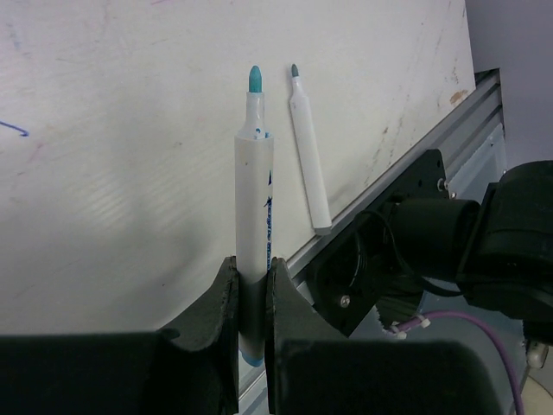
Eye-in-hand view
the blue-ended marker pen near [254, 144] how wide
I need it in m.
~0.012 m
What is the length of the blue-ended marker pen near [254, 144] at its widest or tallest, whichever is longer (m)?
~0.104 m
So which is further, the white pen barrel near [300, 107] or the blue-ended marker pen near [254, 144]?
The white pen barrel
